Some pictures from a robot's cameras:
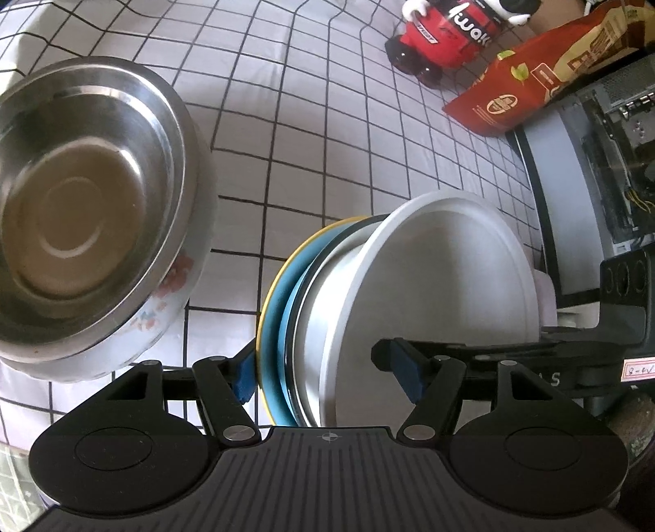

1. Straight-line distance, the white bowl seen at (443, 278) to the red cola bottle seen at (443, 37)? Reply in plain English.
Straight-line distance, the white bowl seen at (443, 278) to the red cola bottle seen at (443, 37): 12.1 in.
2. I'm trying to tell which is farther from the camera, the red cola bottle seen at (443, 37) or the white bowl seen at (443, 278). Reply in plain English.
Of the red cola bottle seen at (443, 37) and the white bowl seen at (443, 278), the one with the larger depth is the red cola bottle.
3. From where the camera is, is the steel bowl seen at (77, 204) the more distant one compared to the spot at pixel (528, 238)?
no
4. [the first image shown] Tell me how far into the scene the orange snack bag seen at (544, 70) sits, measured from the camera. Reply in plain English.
The camera sees the orange snack bag seen at (544, 70) at a depth of 9.3 in.
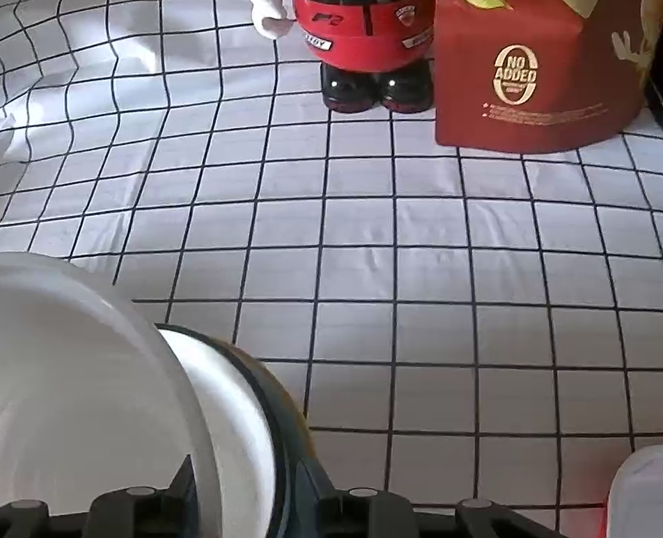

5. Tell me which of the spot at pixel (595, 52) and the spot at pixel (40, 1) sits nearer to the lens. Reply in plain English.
Of the spot at pixel (595, 52) and the spot at pixel (40, 1), the one in front from the camera's view is the spot at pixel (595, 52).
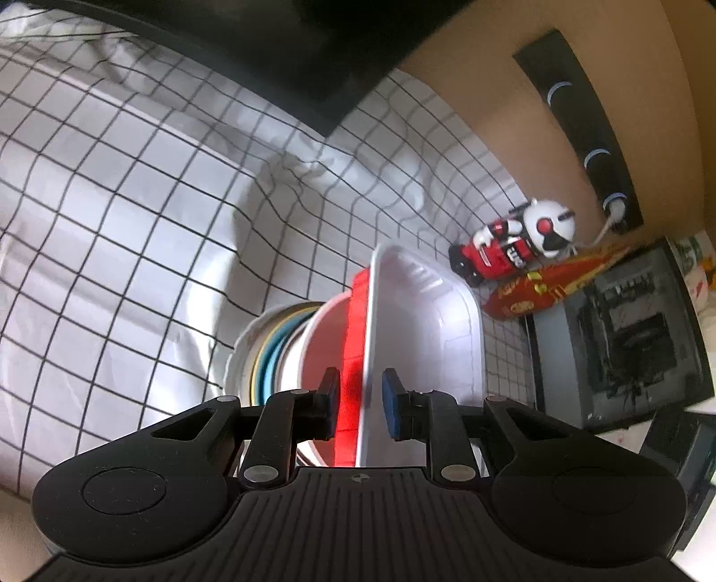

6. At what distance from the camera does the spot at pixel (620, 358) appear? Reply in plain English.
The spot at pixel (620, 358) has a depth from the camera of 20.6 in.
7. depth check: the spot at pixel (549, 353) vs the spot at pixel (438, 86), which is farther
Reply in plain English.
As for the spot at pixel (549, 353) and the spot at pixel (438, 86), the farther away is the spot at pixel (549, 353).
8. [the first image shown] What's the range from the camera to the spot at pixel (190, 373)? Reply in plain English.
Looking through the camera, the spot at pixel (190, 373) is about 3.5 in away.
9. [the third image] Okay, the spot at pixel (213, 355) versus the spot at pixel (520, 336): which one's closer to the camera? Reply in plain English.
Between the spot at pixel (520, 336) and the spot at pixel (213, 355), the nearer to the camera turns out to be the spot at pixel (213, 355).
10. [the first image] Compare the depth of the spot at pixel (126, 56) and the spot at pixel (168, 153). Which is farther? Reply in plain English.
Of the spot at pixel (126, 56) and the spot at pixel (168, 153), the camera is farther from the spot at pixel (126, 56).
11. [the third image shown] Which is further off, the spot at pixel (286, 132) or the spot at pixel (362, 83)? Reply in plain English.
Of the two, the spot at pixel (286, 132) and the spot at pixel (362, 83), the farther is the spot at pixel (286, 132).
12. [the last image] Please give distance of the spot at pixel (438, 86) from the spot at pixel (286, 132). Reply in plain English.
The distance from the spot at pixel (438, 86) to the spot at pixel (286, 132) is 9.0 in.
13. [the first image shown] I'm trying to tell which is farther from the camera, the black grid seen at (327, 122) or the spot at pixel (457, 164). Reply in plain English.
Comparing how far the black grid seen at (327, 122) and the spot at pixel (457, 164) are from the camera, the farther is the spot at pixel (457, 164).
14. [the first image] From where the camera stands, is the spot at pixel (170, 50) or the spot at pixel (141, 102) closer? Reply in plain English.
Looking at the spot at pixel (170, 50) and the spot at pixel (141, 102), the camera sits closer to the spot at pixel (141, 102).
